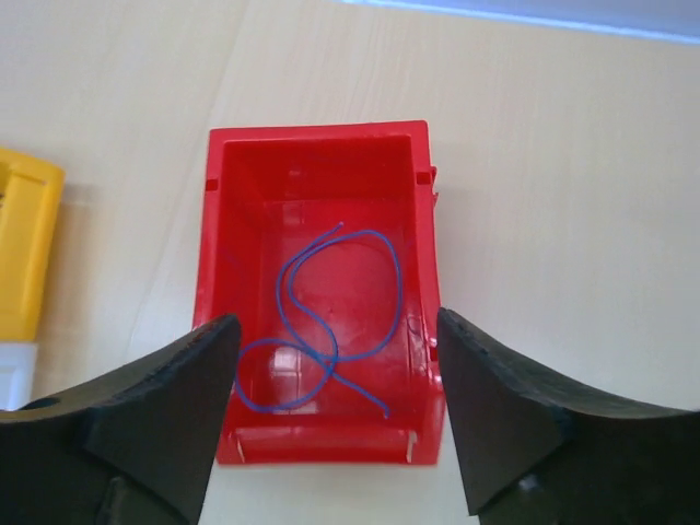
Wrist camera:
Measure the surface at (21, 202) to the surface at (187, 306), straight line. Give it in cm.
12.1 centimetres
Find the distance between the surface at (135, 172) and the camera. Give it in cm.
31.8 centimetres
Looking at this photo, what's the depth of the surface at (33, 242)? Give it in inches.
10.6 inches
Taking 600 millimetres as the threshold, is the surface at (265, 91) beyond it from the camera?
No
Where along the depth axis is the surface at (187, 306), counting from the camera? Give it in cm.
28.9 centimetres
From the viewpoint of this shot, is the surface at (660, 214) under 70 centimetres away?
Yes
